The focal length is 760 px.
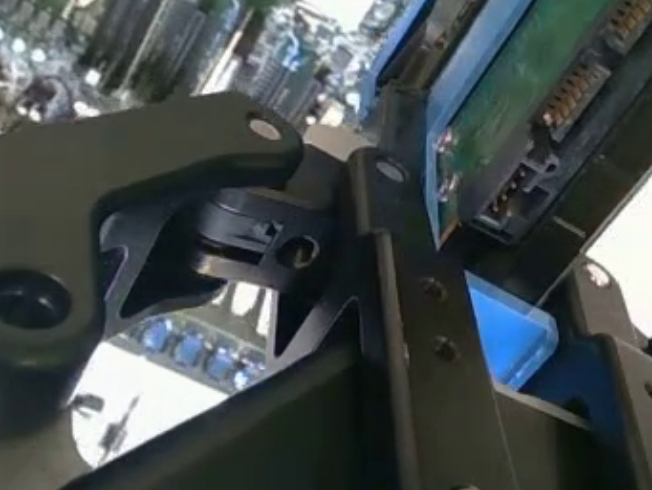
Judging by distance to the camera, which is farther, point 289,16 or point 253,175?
point 289,16

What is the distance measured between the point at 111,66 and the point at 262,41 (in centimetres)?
10.2

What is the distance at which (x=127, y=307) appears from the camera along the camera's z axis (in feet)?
0.34

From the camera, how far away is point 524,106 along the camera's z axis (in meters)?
0.12

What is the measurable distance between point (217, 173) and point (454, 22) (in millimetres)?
86

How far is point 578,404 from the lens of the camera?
102 mm

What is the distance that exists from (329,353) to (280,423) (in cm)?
1.3

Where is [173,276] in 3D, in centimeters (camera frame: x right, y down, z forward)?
(-2.1, 0.4, 10.8)

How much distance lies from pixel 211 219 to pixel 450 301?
0.04 metres

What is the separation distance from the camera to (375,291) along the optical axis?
0.09 meters

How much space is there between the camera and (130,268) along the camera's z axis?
0.10 metres

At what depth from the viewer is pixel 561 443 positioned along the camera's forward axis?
90 millimetres

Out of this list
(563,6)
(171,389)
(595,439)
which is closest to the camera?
(595,439)

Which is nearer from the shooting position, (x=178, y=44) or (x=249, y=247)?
(x=249, y=247)

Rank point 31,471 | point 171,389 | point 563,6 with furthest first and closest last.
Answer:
point 171,389 → point 563,6 → point 31,471

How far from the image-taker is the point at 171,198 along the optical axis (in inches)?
3.74

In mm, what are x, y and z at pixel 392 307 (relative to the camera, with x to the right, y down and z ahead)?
(8, 7, 86)

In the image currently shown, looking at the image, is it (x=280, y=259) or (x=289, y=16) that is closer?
(x=280, y=259)

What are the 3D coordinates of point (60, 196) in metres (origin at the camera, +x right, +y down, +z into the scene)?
(-0.027, -0.005, 0.083)

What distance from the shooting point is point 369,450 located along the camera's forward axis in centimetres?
7.6

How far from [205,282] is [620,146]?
2.49 inches

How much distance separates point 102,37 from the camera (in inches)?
19.78

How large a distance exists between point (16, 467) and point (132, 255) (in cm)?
3.3
